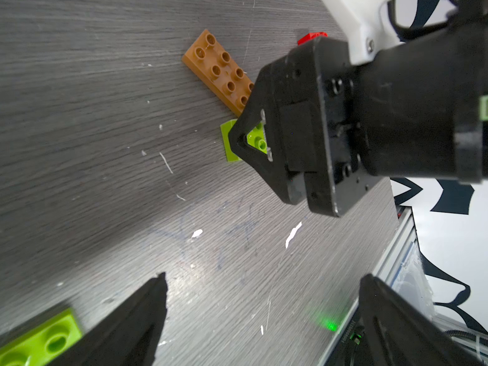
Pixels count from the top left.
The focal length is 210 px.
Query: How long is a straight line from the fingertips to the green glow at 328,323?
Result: 23.1 cm
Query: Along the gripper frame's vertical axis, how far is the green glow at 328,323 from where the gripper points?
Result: down by 19.2 cm
